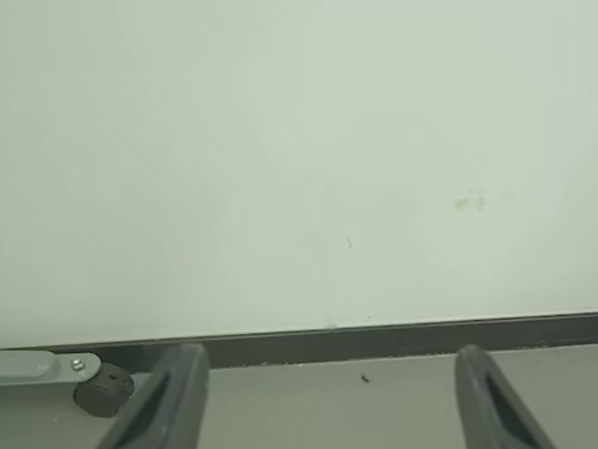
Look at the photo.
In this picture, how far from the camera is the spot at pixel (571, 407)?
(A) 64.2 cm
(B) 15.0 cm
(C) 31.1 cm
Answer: A
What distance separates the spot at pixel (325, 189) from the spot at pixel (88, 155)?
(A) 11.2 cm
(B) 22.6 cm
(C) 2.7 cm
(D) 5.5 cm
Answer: B
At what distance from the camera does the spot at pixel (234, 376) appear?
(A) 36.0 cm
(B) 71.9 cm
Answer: B
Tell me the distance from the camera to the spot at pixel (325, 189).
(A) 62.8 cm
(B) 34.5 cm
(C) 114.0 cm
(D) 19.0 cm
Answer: A
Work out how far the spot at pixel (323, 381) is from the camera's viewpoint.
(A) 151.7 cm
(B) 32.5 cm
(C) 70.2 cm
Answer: C
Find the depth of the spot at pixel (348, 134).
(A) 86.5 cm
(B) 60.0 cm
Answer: B
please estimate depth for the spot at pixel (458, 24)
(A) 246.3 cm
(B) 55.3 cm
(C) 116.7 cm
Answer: B
